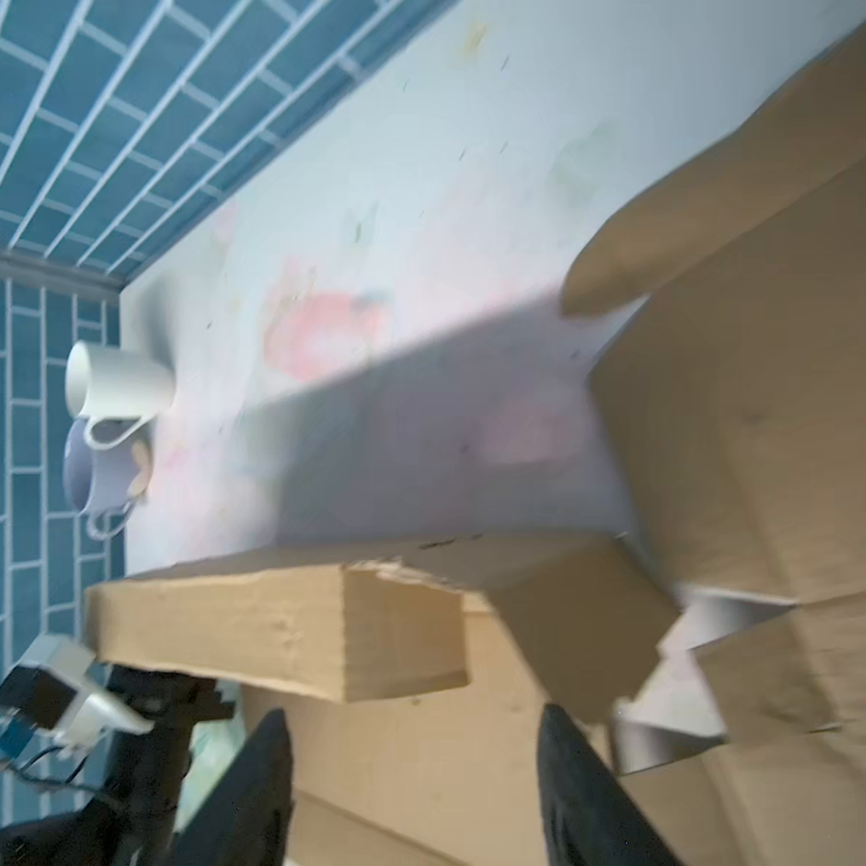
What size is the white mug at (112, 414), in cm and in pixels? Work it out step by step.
Actual size ≈ 11.7 cm
Edge pixels: (105, 449), (126, 352)
Apparent size = √((126 − 105)² + (449 − 352)²) = 99 px
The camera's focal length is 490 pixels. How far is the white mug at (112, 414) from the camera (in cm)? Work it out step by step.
Depth = focal length × actual size / apparent size = 490 × 11.7 / 99 = 57.9 cm
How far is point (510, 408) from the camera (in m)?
0.33
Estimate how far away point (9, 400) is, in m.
0.70
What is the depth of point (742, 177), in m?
0.24
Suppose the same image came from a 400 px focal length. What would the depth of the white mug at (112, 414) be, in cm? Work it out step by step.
Depth = focal length × actual size / apparent size = 400 × 11.7 / 99 = 47.3 cm
